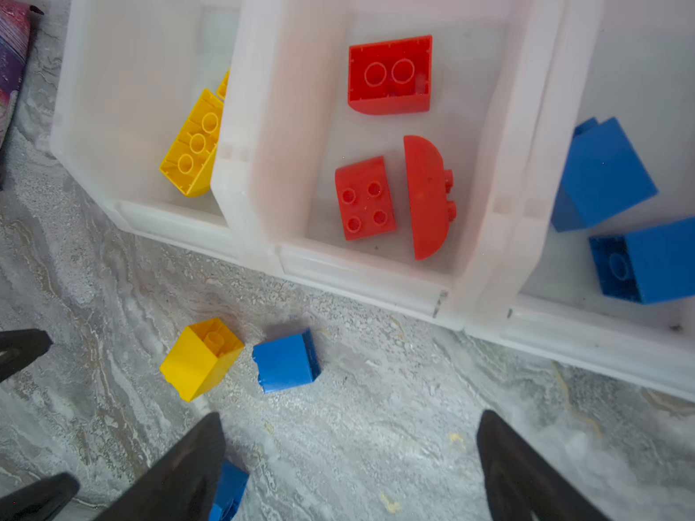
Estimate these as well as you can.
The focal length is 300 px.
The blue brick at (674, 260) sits 13 centimeters from the camera.
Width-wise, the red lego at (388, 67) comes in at 5 centimeters.
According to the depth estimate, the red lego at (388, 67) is 18 centimeters from the camera.
